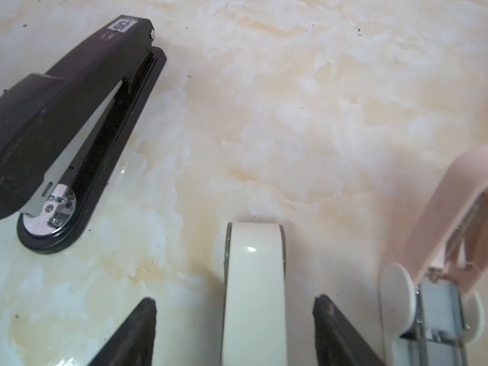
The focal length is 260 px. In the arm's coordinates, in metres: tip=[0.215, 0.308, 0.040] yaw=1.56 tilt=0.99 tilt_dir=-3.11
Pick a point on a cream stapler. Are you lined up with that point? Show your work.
Cream stapler: at (255, 303)
Going straight down, the gripper lands at: (229, 310)
Error right in the image ~ 0.009 m
Error up in the image ~ 0.002 m
Image right, in the arm's axes = (cos(yaw), sin(yaw)) = (cos(1.56), sin(1.56)) = (0.011, 1.000)
Image up, in the arm's axes = (-sin(yaw), cos(yaw)) = (-1.000, 0.011)
Move = error right * image right + error up * image up = 0.009 * (0.011, 1.000) + 0.002 * (-1.000, 0.011) = (-0.002, 0.009) m
Target = tip + move = (0.215, 0.308) + (-0.002, 0.009) = (0.213, 0.317) m
Distance to move = sqrt((-0.002)**2 + 0.009**2) = 0.009 m
Lined up (within 0.02 m)? 0.009 < 0.02, so yes
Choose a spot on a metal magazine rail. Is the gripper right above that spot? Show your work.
Metal magazine rail: at (439, 331)
Going straight down, the gripper lands at: (229, 310)
Error right in the image ~ 0.082 m
Error up in the image ~ -0.007 m
Image right, in the arm's axes = (cos(yaw), sin(yaw)) = (cos(1.56), sin(1.56)) = (0.011, 1.000)
Image up, in the arm's axes = (-sin(yaw), cos(yaw)) = (-1.000, 0.011)
Move = error right * image right + error up * image up = 0.082 * (0.011, 1.000) + (-0.007) * (-1.000, 0.011) = (0.008, 0.082) m
Target = tip + move = (0.215, 0.308) + (0.008, 0.082) = (0.223, 0.390) m
Distance to move = sqrt(0.008**2 + 0.082**2) = 0.082 m
Lined up (within 0.02 m)? 0.082 >= 0.02, so no
